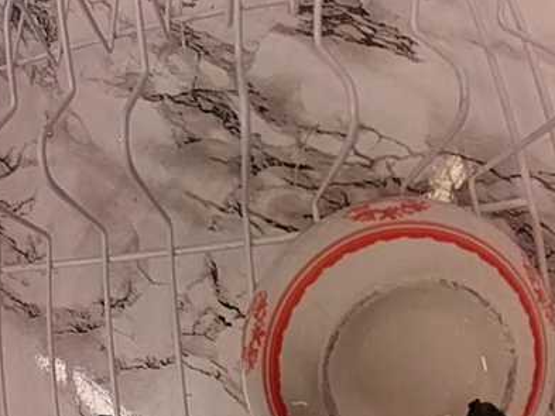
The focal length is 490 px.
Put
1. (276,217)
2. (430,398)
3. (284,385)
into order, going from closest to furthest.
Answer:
1. (430,398)
2. (284,385)
3. (276,217)

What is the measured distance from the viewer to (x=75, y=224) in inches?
8.91

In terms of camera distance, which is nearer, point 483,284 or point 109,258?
point 483,284

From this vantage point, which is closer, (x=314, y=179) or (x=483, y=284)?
(x=483, y=284)

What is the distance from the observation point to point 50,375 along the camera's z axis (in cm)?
21.1

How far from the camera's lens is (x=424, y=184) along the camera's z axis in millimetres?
203

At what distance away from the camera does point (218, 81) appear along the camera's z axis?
23.1 centimetres

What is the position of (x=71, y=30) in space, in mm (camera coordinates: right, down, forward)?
(-122, -104, 256)

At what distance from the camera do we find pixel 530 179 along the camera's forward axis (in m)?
0.20

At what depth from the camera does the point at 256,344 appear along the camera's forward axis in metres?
0.14

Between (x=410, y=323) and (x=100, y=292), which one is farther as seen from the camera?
(x=100, y=292)

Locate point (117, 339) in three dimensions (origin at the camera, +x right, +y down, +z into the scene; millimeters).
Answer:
(-73, 60, 210)

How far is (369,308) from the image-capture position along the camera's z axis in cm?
11.4

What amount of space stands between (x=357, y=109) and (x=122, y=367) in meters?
0.16

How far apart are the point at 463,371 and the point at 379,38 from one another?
0.548ft

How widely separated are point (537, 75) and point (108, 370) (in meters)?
0.24

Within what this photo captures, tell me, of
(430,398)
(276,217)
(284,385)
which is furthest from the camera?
(276,217)

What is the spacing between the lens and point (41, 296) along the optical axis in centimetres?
22.1

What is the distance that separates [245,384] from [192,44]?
171mm

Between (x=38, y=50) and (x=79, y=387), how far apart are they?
19.2cm

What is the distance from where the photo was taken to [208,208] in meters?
0.22

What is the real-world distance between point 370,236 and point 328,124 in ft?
0.30

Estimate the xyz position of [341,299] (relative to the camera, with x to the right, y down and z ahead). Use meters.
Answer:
(0.017, 0.024, 0.126)
